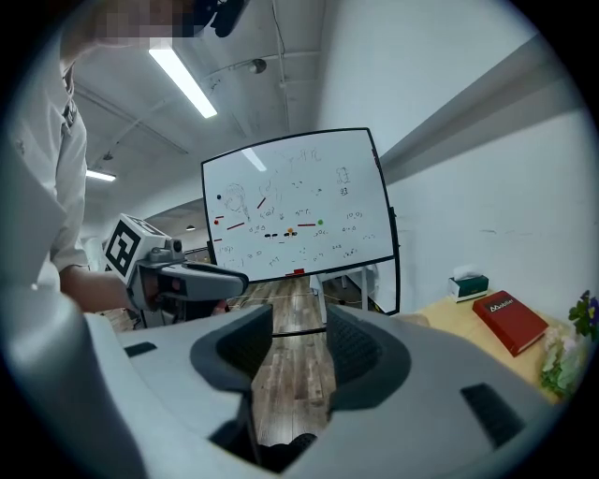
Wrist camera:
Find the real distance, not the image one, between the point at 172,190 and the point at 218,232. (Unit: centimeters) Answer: Close to 324.2 cm.
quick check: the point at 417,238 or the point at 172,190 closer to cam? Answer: It looks like the point at 417,238 is nearer.
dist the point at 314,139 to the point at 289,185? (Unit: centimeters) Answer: I'd say 34.5 cm.
